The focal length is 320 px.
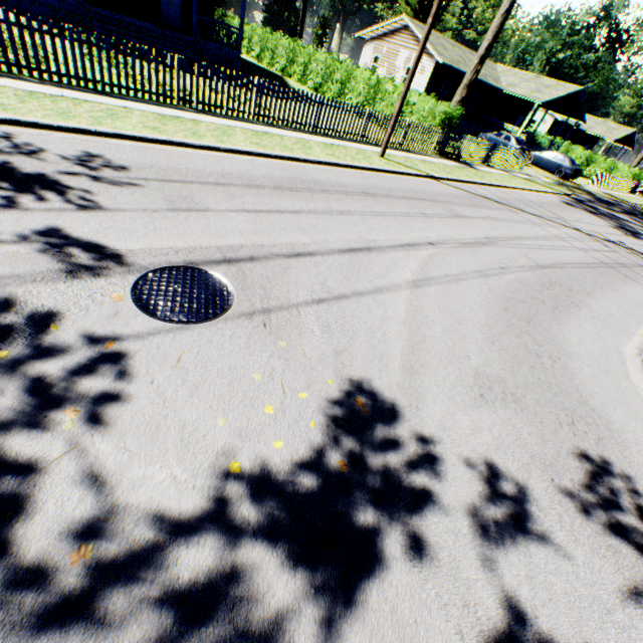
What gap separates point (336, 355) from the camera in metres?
3.82

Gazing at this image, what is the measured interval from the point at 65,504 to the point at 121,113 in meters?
9.12

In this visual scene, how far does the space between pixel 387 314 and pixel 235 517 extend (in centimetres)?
328

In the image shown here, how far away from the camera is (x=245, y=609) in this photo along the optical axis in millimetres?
1955

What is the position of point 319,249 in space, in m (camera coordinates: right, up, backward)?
(-0.03, 1.27, -5.70)

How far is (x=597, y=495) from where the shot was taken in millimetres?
3357

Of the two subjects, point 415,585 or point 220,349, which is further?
point 220,349

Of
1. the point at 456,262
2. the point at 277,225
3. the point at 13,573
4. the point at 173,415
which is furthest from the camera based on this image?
the point at 456,262

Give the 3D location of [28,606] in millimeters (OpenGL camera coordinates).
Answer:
(-1570, -1527, -1724)

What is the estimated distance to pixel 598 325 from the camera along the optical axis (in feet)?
22.0

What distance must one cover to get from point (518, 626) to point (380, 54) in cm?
4160

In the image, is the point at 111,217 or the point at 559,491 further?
the point at 111,217

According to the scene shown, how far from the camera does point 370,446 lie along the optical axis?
3033mm

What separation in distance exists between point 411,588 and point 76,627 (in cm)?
204

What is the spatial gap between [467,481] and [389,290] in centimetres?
303

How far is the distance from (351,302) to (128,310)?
2818 millimetres

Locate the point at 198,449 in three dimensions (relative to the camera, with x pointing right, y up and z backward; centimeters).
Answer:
(-98, -102, -257)

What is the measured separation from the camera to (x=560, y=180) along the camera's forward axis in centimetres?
2688

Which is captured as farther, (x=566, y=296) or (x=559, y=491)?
(x=566, y=296)

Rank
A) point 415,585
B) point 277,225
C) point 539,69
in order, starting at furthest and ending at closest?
point 539,69 > point 277,225 > point 415,585

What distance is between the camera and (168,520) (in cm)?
217

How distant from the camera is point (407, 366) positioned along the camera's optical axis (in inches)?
159

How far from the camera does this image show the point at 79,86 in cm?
847
